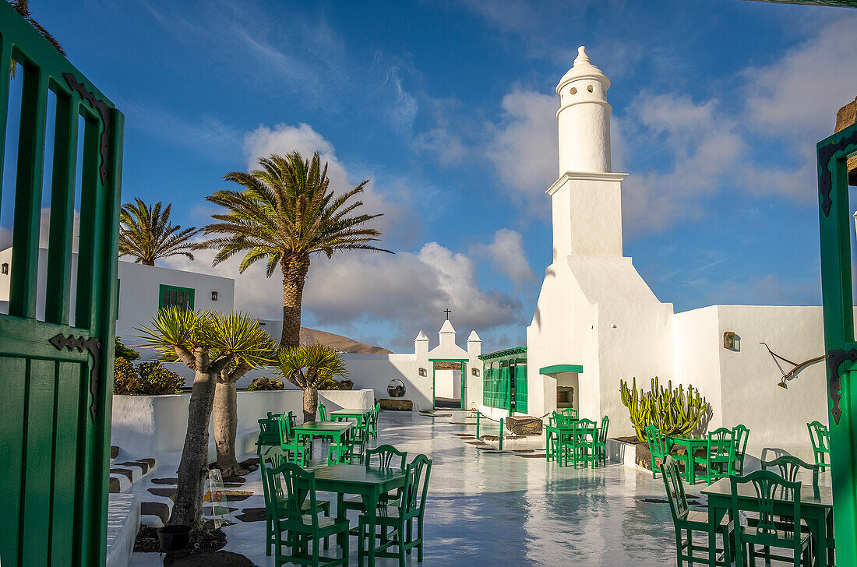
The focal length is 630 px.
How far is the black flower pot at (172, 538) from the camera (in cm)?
610.9
